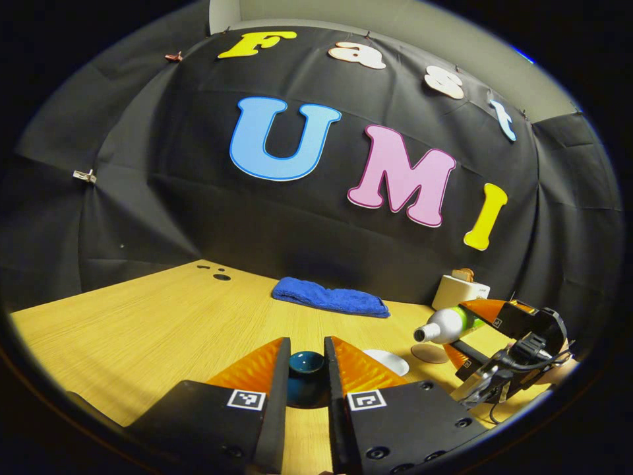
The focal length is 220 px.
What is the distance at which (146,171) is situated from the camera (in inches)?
19.78

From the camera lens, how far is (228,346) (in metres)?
0.257

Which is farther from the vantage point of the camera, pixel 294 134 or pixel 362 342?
pixel 294 134

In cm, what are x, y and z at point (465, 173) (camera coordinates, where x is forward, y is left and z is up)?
(67.3, -60.9, 29.9)

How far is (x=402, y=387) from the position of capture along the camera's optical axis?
6.0cm

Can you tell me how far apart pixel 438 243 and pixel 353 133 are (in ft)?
1.813

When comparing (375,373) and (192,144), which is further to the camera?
(192,144)

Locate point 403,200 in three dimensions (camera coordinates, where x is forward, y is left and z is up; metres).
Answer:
(0.688, -0.300, 0.148)

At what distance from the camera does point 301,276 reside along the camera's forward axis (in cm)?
74.2

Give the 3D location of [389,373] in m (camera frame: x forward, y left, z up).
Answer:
(0.081, -0.037, -0.077)

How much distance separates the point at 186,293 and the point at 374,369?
0.452 meters

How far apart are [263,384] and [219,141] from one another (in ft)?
2.373

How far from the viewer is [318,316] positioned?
0.500 metres

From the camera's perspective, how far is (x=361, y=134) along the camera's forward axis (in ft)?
2.080

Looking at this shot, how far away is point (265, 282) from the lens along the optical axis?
2.240 ft

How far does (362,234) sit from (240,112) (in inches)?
24.97

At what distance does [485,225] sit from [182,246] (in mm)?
1226

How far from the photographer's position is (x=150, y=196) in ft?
1.763

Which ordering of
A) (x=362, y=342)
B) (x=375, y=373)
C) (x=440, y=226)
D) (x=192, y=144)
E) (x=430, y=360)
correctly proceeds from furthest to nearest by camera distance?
(x=440, y=226)
(x=192, y=144)
(x=362, y=342)
(x=430, y=360)
(x=375, y=373)

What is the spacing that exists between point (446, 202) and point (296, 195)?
1.842ft

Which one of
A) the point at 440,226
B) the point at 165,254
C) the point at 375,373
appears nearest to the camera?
the point at 375,373

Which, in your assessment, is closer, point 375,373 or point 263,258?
point 375,373

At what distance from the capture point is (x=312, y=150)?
0.629 meters
